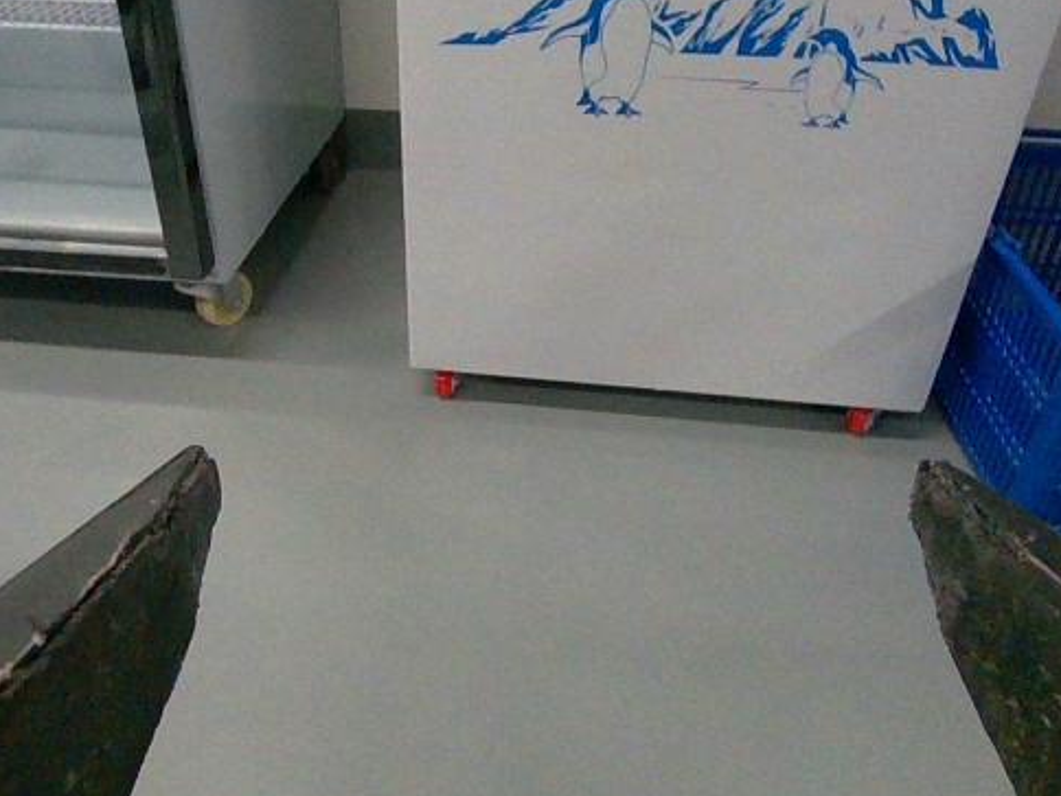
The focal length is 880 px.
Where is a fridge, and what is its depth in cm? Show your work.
Pixel: (728, 9)
Opposite edges: (402, 87), (1033, 87)
Apparent size = 1033 - 402 = 631 px
Actual size: about 50.5 cm
Depth = focal length * actual size / apparent size = 880 * 50.5 / 631 = 70.4 cm
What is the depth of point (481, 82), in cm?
73.5
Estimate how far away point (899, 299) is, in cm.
79.6
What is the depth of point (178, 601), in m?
0.090
